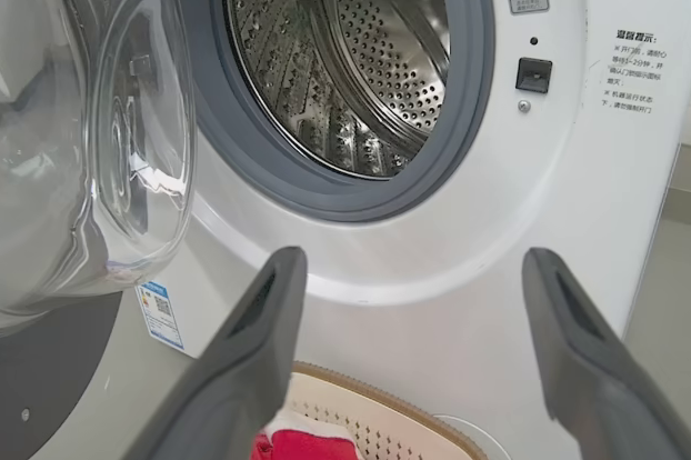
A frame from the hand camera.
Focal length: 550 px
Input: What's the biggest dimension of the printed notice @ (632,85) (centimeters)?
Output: 4.8
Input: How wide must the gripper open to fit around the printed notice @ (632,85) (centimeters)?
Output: 3.2
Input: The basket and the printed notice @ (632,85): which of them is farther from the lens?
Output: basket
